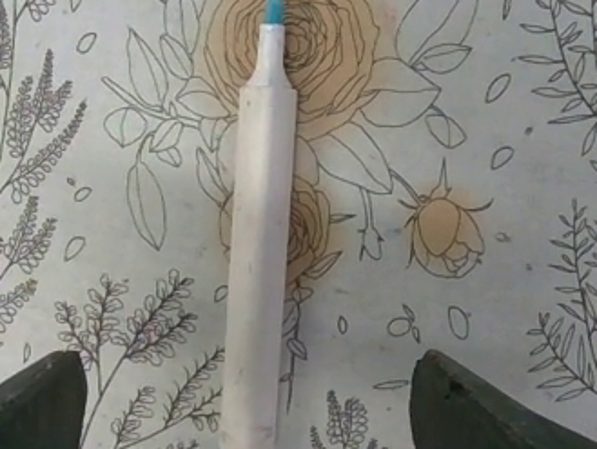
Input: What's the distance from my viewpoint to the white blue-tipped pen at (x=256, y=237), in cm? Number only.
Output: 17.7
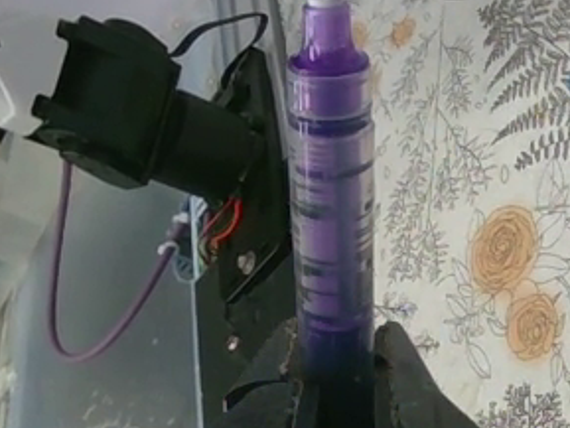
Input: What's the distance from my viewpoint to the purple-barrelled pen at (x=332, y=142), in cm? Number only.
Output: 9.7
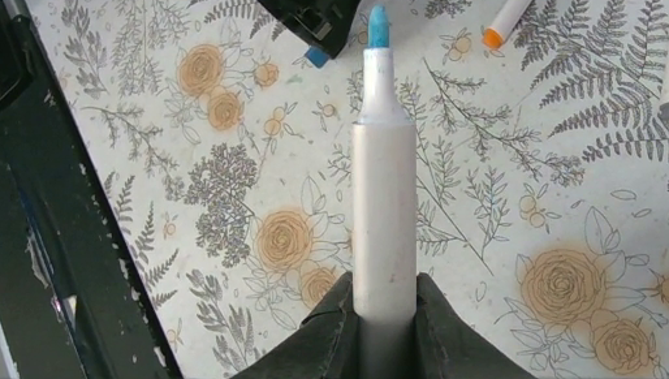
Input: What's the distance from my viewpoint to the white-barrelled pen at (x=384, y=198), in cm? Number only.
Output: 10.4
